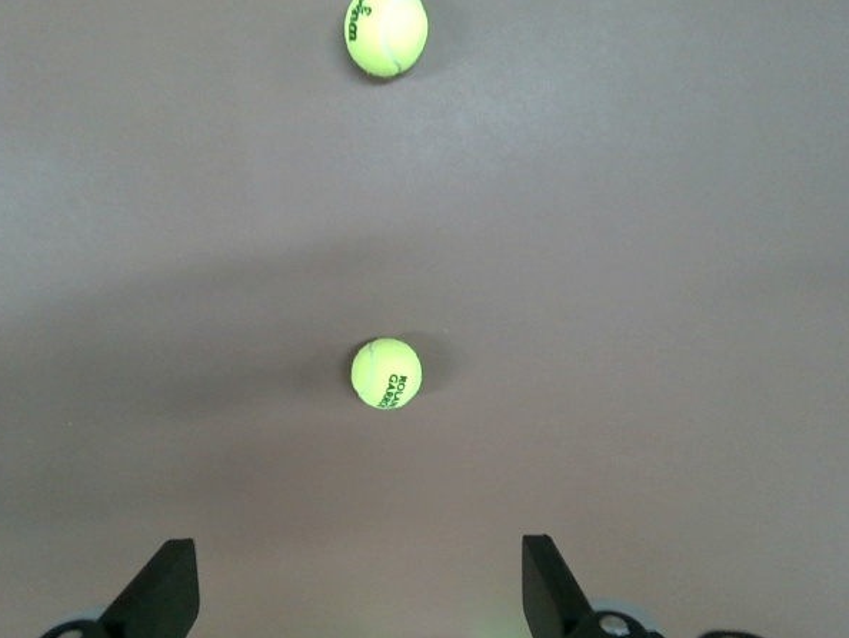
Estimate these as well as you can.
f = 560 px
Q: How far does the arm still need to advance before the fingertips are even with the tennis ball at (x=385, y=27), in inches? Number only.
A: 11.8
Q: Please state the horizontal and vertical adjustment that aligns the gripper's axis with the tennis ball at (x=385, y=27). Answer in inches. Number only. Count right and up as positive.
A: (0.2, 10.8)
